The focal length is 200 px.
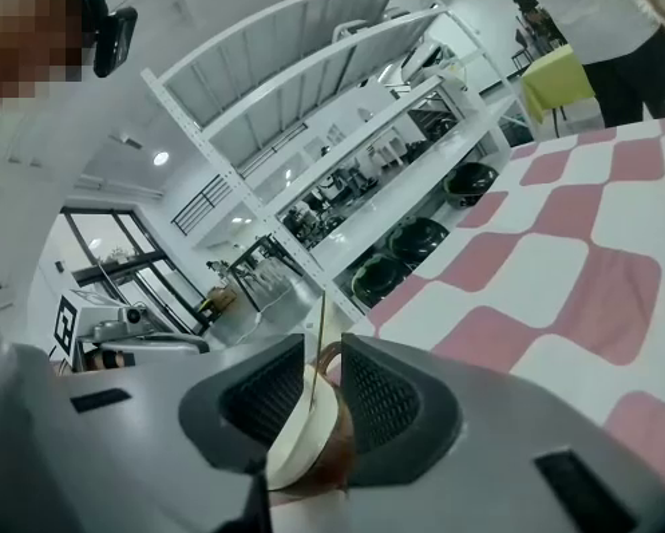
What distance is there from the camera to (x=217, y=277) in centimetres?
608.3

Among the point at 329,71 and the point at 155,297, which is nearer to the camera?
the point at 329,71

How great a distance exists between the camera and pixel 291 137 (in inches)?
241.91

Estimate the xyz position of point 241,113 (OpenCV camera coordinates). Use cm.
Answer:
(-37.1, -62.1, 63.8)

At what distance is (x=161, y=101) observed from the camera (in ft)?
1.742

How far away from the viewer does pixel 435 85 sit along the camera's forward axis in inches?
30.64

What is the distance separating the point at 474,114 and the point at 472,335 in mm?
2155

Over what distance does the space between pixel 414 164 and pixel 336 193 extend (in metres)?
4.647

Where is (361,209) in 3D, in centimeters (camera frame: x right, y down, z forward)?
(20.9, -39.3, 137.0)

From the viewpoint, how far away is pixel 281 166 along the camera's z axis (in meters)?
6.349

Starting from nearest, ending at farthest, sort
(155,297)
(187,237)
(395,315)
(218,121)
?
(395,315) → (218,121) → (155,297) → (187,237)

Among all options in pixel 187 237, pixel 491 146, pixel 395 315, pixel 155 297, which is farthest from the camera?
pixel 187 237

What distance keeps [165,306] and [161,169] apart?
4.424 m

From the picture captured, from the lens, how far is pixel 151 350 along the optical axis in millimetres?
139

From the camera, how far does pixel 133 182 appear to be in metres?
4.118

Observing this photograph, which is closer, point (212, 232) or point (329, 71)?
point (329, 71)

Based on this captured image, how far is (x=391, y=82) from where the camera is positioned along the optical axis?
4.054 m

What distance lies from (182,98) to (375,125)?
1.053 meters

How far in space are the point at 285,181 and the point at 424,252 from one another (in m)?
6.443

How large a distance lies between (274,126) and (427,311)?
134.8 centimetres

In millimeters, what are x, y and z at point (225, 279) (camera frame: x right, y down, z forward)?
(-3402, 477, 6024)

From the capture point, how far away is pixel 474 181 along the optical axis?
1173 millimetres

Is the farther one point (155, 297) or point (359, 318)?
point (155, 297)
